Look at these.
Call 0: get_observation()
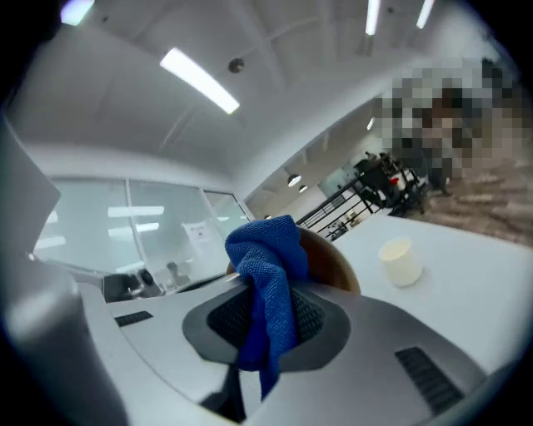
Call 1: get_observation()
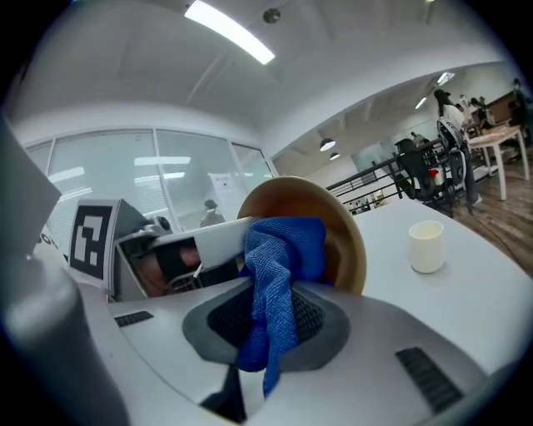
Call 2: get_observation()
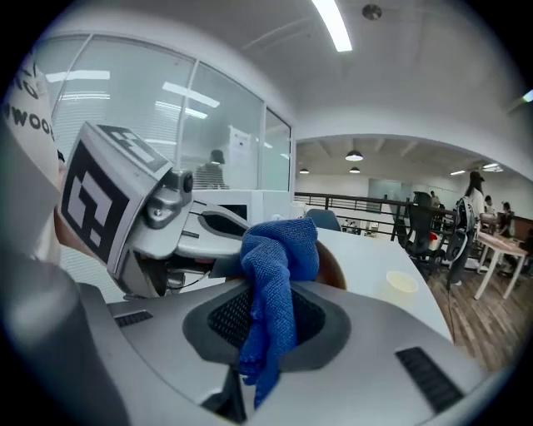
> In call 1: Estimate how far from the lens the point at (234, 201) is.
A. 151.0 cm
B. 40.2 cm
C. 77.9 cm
A
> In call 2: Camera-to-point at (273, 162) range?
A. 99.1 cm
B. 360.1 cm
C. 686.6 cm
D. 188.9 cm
D
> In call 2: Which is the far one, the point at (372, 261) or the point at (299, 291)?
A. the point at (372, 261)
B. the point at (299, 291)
A
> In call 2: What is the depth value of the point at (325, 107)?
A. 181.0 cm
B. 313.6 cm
A
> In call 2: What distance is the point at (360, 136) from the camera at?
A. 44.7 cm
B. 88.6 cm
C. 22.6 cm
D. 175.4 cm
D
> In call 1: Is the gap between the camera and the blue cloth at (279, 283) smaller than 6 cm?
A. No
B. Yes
A
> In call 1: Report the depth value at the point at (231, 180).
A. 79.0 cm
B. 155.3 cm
B
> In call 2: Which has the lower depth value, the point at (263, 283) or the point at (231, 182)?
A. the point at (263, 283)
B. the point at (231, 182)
A
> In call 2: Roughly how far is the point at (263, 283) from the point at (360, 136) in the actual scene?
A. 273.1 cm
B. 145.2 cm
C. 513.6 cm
A
